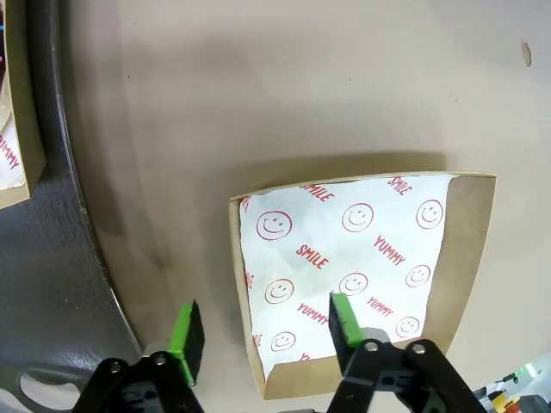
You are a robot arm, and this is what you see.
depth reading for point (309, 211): 16 cm
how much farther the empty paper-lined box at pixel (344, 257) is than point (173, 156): 3 cm
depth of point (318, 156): 15 cm
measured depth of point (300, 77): 13 cm
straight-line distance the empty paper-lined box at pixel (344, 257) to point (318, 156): 6 cm
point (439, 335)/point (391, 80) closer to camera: point (391, 80)
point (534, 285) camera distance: 21 cm
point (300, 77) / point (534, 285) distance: 27 cm
